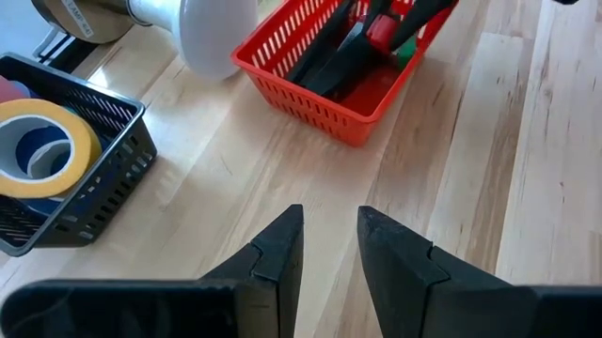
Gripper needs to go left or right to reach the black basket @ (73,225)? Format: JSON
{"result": "left"}
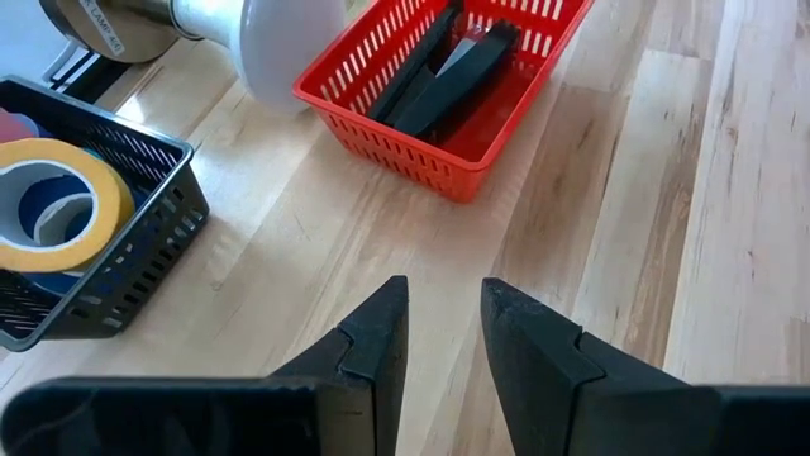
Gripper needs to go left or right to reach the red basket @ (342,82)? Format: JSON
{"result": "left"}
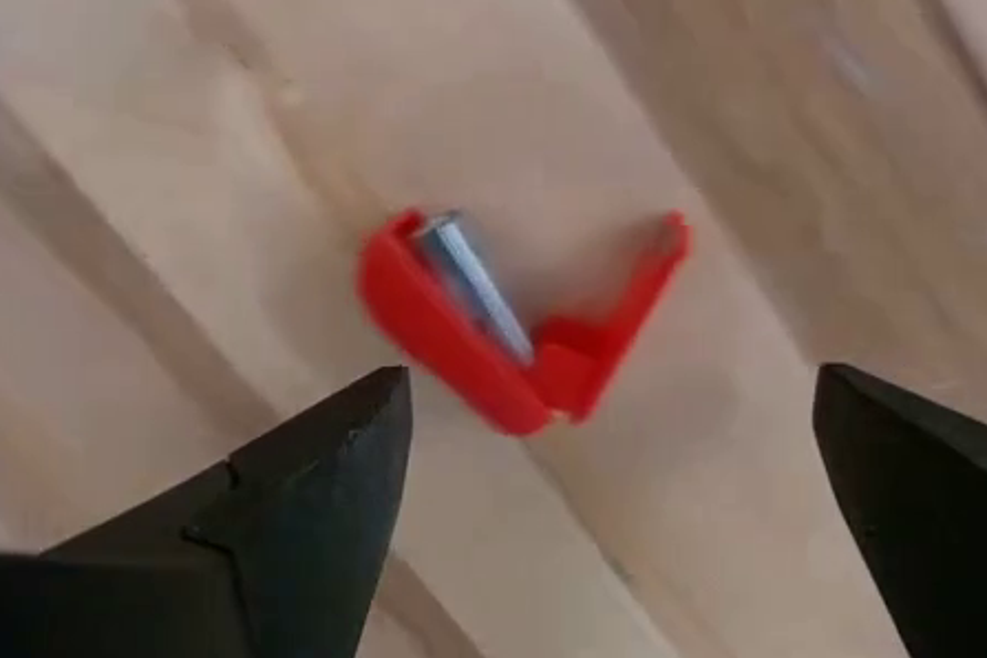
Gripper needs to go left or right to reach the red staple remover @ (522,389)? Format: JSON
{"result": "left"}
